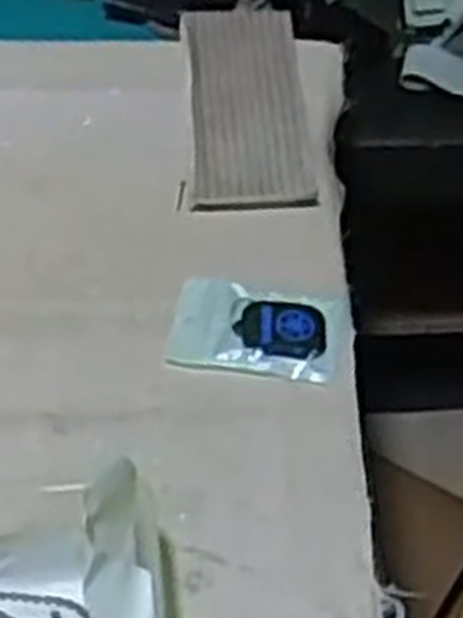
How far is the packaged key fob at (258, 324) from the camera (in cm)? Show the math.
Endpoints: (174, 315), (351, 337)
Actual size ~ 10.5 cm
Apparent size = sqrt((351 - 174)**2 + (337 - 315)**2) = 178 px
Focal length ~ 1260 px
Distance = focal length * actual size / apparent size = 1260 * 10.5 / 178 = 74.3 cm
